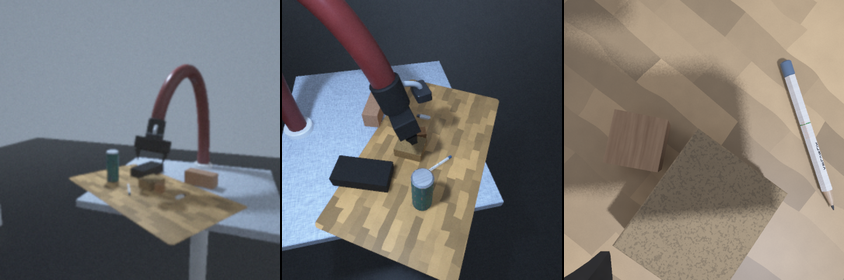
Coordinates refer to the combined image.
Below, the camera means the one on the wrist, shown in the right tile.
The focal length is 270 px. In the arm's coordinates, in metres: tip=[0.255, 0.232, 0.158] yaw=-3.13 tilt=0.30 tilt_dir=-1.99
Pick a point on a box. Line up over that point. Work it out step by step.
Box: at (701, 215)
Spot straight below the gripper: (720, 225)
Error right in the image ≈ -0.011 m
Error up in the image ≈ 0.006 m
Image right, in the arm's axes = (cos(yaw), sin(yaw)) = (cos(-3.13), sin(-3.13)) = (-1.000, -0.012)
Image up, in the arm's axes = (-sin(yaw), cos(yaw)) = (0.012, -1.000)
Move = error right × image right + error up × image up = -0.011 × (-1.000, -0.012) + 0.006 × (0.012, -1.000) = (0.011, -0.006) m
New position = tip + move = (0.255, 0.232) + (0.011, -0.006) = (0.266, 0.226) m
Length of the move = √(0.011² + (-0.006)²) = 0.013 m
Already lined up (within 0.02 m)? 0.013 < 0.02, so yes
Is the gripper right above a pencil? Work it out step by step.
Pencil: at (807, 130)
Spot straight below the gripper: (720, 225)
Error right in the image ≈ 0.070 m
Error up in the image ≈ 0.061 m
Image right, in the arm's axes = (cos(yaw), sin(yaw)) = (cos(-3.13), sin(-3.13)) = (-1.000, -0.012)
Image up, in the arm's axes = (-sin(yaw), cos(yaw)) = (0.012, -1.000)
Move = error right × image right + error up × image up = 0.070 × (-1.000, -0.012) + 0.061 × (0.012, -1.000) = (-0.069, -0.062) m
New position = tip + move = (0.255, 0.232) + (-0.069, -0.062) = (0.186, 0.170) m
Length of the move = √((-0.069)² + (-0.062)²) = 0.093 m
Lined up (within 0.02 m)? 0.093 ≥ 0.02, so no
